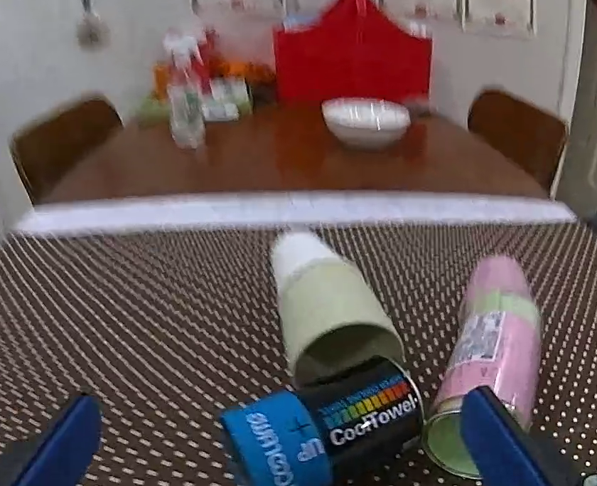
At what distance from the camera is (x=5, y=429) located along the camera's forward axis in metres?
0.26

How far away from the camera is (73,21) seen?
1110 mm

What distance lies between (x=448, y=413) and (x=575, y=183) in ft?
8.19

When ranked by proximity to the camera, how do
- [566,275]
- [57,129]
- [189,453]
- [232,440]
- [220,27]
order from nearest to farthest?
[232,440]
[189,453]
[566,275]
[57,129]
[220,27]

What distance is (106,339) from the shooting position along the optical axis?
35.8cm

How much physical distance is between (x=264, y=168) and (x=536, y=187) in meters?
0.47

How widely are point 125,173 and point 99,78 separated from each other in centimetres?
72.9

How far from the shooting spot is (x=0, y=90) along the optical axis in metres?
1.18

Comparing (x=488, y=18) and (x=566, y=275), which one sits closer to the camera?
(x=566, y=275)

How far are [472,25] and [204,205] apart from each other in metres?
1.13

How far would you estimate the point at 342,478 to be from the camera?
0.730ft

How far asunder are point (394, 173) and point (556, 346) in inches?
16.28

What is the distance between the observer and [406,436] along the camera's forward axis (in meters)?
0.23

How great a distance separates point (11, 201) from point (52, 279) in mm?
1259

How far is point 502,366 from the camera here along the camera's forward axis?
248mm

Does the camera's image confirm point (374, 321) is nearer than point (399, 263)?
Yes

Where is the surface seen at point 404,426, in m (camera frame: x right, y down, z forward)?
(0.062, 0.105, 0.233)

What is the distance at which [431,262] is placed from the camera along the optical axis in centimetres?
47.0

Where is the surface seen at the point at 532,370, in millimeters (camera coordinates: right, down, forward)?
(162, 85, 261)

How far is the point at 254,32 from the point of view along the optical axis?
1.19 metres

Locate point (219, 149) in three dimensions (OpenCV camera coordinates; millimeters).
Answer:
(-147, -176, 801)

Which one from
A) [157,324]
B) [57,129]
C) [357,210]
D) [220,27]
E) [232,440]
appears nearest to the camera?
[232,440]

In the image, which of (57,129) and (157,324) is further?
(57,129)
